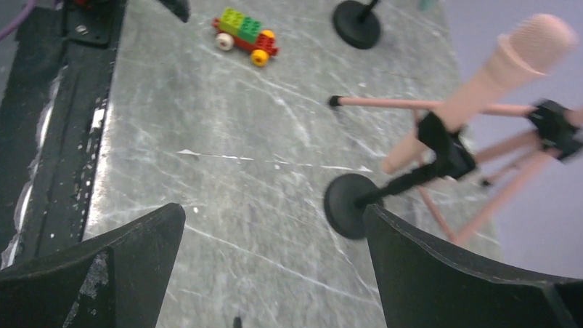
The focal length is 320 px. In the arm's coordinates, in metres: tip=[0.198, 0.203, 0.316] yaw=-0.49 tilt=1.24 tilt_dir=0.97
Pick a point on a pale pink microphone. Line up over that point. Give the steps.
Pale pink microphone: pixel (541, 40)
Spot straight below the gripper: (208, 261)
Offset right in the picture ≈ 0.225 m
Offset up in the picture ≈ 0.156 m
Picture right, in the arm's axes = (cos(yaw), sin(yaw)) = (cos(-0.49), sin(-0.49)) = (0.882, -0.471)
Picture up, in the arm's axes = (-sin(yaw), cos(yaw)) = (0.471, 0.882)
Move = offset right × picture right + offset up × picture up = 0.225 × (0.882, -0.471) + 0.156 × (0.471, 0.882) = (0.272, 0.032) m
Goal = tip + move = (0.198, 0.203) + (0.272, 0.032) = (0.470, 0.235) m
Length of the move = √(0.272² + 0.032²) = 0.274 m
Lined up before the move (within 0.02 m)? 0.274 ≥ 0.02, so no
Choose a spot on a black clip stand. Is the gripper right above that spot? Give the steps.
Black clip stand: pixel (351, 193)
Spot straight below the gripper: (208, 261)
Offset right in the picture ≈ 0.218 m
Offset up in the picture ≈ 0.113 m
Picture right, in the arm's axes = (cos(yaw), sin(yaw)) = (cos(-0.49), sin(-0.49)) = (0.882, -0.471)
Picture up, in the arm's axes = (-sin(yaw), cos(yaw)) = (0.471, 0.882)
Move = offset right × picture right + offset up × picture up = 0.218 × (0.882, -0.471) + 0.113 × (0.471, 0.882) = (0.245, -0.003) m
Goal = tip + move = (0.198, 0.203) + (0.245, -0.003) = (0.443, 0.200) m
Length of the move = √(0.245² + (-0.003)²) = 0.245 m
Lined up (within 0.02 m)? 0.245 ≥ 0.02, so no
